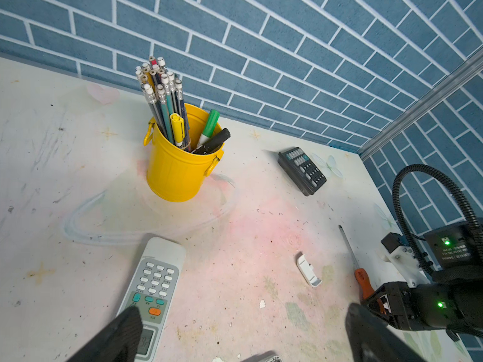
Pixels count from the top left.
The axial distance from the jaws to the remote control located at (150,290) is 0.12 m.
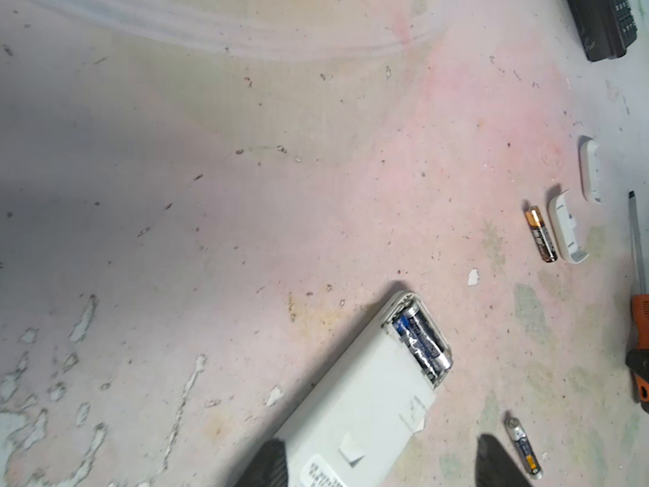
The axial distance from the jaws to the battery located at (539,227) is 0.21 m.
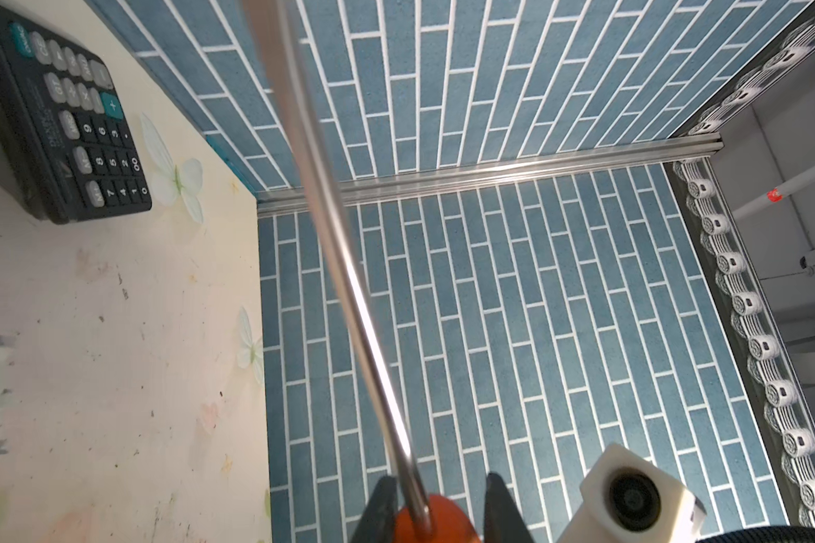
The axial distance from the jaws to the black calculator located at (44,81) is 0.20 m.
